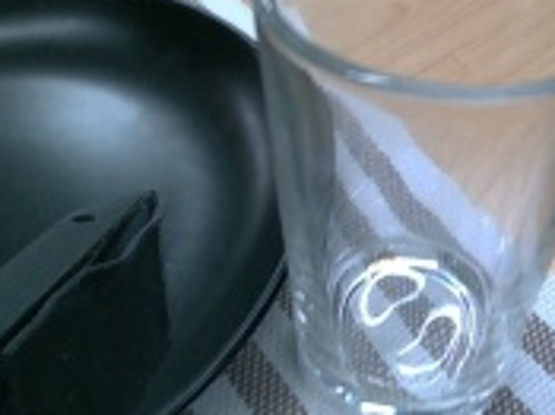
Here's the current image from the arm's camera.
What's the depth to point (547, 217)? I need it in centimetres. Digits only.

11.1

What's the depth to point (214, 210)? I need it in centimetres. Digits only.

21.2

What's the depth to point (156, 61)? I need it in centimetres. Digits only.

25.6

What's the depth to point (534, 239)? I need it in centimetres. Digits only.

11.5

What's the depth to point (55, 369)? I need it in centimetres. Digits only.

7.2

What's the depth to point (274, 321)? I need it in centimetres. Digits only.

19.4

